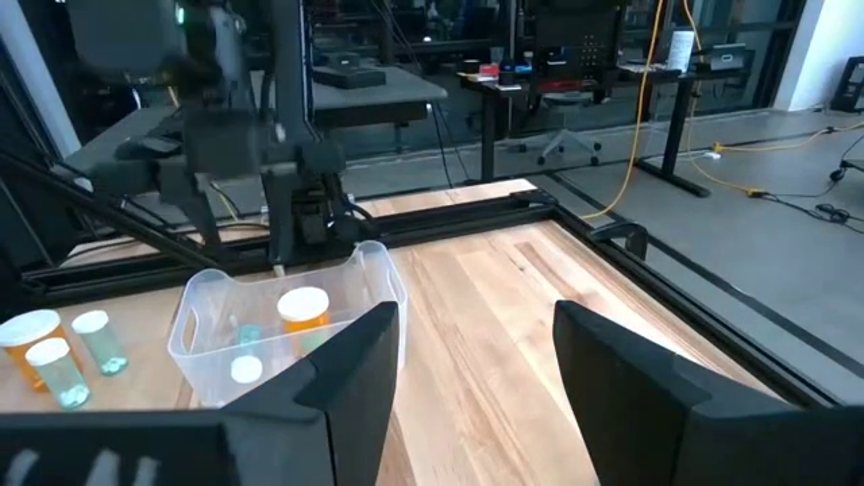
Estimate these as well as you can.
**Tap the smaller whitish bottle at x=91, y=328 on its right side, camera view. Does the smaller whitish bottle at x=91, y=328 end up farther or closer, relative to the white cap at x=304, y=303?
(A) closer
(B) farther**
B

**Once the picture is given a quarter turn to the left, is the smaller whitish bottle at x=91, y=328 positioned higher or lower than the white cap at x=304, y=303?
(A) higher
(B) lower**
B

